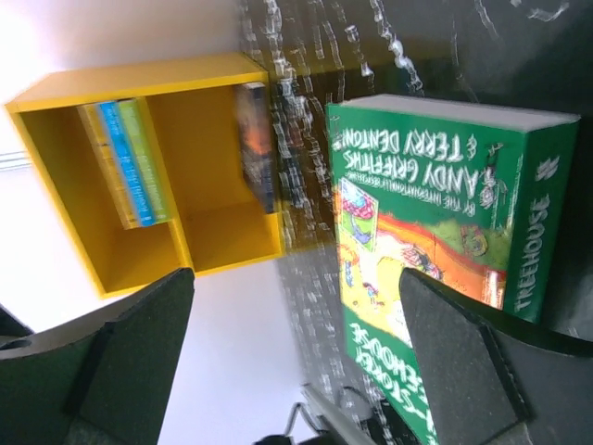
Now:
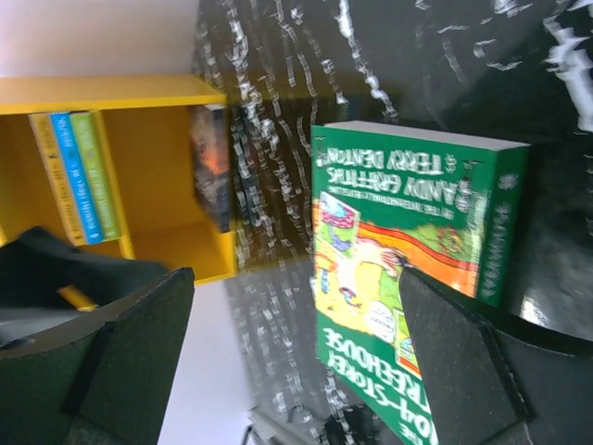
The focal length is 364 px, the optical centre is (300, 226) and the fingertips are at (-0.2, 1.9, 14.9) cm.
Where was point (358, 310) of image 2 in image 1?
[381, 309]
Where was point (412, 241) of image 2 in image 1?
[433, 238]
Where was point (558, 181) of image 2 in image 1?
out of view
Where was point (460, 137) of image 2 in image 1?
[487, 113]
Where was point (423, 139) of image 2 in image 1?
[440, 118]
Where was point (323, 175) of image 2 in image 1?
[341, 160]
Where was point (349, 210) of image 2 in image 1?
[368, 199]
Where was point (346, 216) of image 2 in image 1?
[365, 205]
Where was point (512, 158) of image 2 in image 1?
[549, 139]
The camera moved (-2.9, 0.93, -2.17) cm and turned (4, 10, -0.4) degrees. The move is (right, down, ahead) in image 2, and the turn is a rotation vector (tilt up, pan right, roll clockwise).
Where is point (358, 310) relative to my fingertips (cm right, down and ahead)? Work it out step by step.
In image 1: (381, 309)
Lens distortion: small
Without the rotation = (381, 309) rotated by (-4, -10, 0.4) degrees = (316, 334)
Parallax in x = 316 - 358 = -42 px
Pixels from centre = 316 - 300 = 16 px
Depth = (focal length * move right - pixels from centre * move ahead) / parallax = (364 * (-2.9) - 16 * (-2.17)) / (-42) = (-1055.6 - (-34.72)) / (-42) = -1020.88 / (-42) = 24.3 cm
Right of the camera = (x - centre x) * depth / focal length = (358 - 300) * 24.3 / 364 = 3.9 cm
Down from the camera = (y - centre y) * depth / focal length = (310 - 226) * 24.3 / 364 = 5.6 cm
Offset = (right, down, depth) - fingertips = (3.9, 5.6, 24.3) - (-0.2, 1.9, 14.9) = (4.1, 3.7, 9.4) cm
Between the fingers? no
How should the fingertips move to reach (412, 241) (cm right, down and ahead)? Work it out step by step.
In image 1: (433, 238)
Lens distortion: small
Without the rotation = (433, 238) rotated by (-4, -10, 0.4) degrees = (365, 263)
Parallax in x = 365 - 412 = -47 px
Pixels from centre = 365 - 300 = 65 px
Depth = (focal length * move right - pixels from centre * move ahead) / parallax = (364 * (-2.9) - 65 * (-2.17)) / (-47) = (-1055.6 - (-141.05)) / (-47) = -914.55 / (-47) = 19.5 cm
Right of the camera = (x - centre x) * depth / focal length = (412 - 300) * 19.5 / 364 = 6.0 cm
Down from the camera = (y - centre y) * depth / focal length = (241 - 226) * 19.5 / 364 = 0.8 cm
Offset = (right, down, depth) - fingertips = (6.0, 0.8, 19.5) - (-0.2, 1.9, 14.9) = (6.2, -1.1, 4.6) cm
Between the fingers? no
